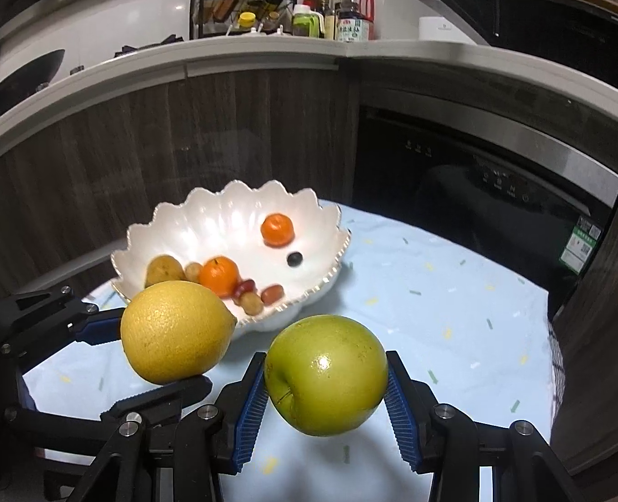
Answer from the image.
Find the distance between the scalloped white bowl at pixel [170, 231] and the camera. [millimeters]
I'd say 371 mm.
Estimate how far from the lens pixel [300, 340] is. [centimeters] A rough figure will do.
9 cm from the camera.
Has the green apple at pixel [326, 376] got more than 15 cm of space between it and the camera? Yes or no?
no
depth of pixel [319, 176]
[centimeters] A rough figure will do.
That's 73 cm.
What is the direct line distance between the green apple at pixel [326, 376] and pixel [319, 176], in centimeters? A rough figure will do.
~70 cm
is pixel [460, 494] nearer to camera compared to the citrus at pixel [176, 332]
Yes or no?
yes
